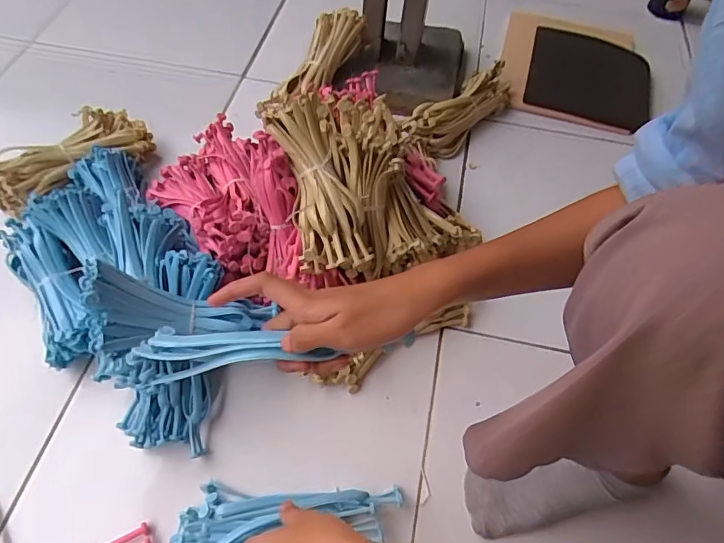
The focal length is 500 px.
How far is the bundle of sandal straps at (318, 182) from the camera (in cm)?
54.3
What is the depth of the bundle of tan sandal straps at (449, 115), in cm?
79.0
